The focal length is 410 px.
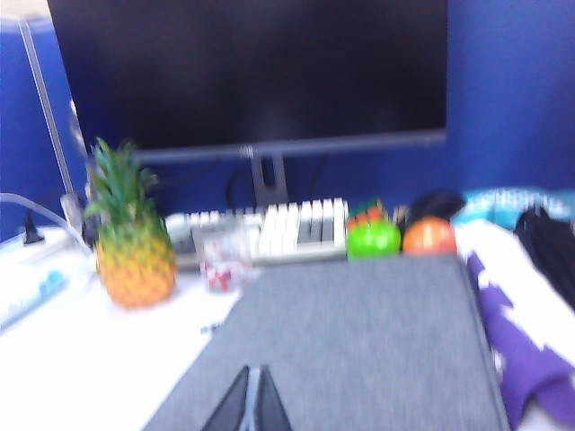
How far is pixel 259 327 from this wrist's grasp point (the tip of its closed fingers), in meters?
0.364

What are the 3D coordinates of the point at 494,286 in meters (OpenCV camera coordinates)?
(0.200, 0.072, 0.407)

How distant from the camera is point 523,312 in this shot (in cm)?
37.8

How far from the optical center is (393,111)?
23.39 inches

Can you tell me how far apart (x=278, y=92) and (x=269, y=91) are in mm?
16

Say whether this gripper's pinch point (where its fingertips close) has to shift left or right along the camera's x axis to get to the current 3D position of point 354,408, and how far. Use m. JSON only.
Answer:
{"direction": "right", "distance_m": 0.058}

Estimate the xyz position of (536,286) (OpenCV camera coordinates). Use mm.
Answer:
(248, 74, 418)

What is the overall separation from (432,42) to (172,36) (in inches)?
15.10

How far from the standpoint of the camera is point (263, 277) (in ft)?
1.820

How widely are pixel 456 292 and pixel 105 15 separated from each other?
0.648 metres

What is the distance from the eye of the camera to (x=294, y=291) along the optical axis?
506 millimetres

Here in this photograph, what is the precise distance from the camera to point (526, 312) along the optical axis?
0.377m

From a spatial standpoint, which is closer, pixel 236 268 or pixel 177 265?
pixel 236 268

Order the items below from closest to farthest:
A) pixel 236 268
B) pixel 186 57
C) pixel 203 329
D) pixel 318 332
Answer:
1. pixel 318 332
2. pixel 203 329
3. pixel 236 268
4. pixel 186 57

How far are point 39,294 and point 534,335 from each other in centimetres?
63.5

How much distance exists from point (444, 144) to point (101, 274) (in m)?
0.592

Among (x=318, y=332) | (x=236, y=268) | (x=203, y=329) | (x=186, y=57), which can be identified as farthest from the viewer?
(x=186, y=57)

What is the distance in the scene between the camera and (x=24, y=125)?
88.1 cm

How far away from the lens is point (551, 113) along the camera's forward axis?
0.674 meters

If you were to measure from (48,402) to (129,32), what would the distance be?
0.531 meters

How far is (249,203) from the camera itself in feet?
2.837

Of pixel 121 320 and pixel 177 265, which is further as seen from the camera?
pixel 177 265

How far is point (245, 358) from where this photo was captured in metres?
0.399

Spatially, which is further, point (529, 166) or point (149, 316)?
point (529, 166)

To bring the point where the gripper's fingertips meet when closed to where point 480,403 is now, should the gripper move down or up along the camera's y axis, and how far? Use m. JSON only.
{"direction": "down", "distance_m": 0.105}

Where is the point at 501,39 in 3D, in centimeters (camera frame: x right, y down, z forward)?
(33.4, -27.8, 65.5)

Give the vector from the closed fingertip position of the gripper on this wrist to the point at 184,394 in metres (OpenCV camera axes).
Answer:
(-0.086, 0.121, 0.265)
